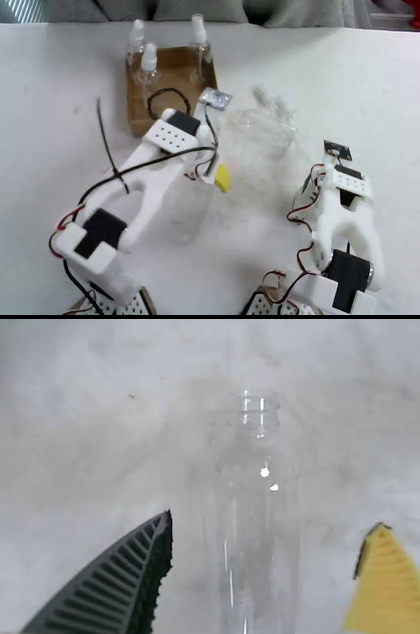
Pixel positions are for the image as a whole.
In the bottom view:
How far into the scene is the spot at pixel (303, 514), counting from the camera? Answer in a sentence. The depth is 17.9 cm.
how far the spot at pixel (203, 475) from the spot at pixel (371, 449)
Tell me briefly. Straight line: 7.7 cm.
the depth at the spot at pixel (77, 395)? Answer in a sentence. It's roughly 16.4 cm from the lens.
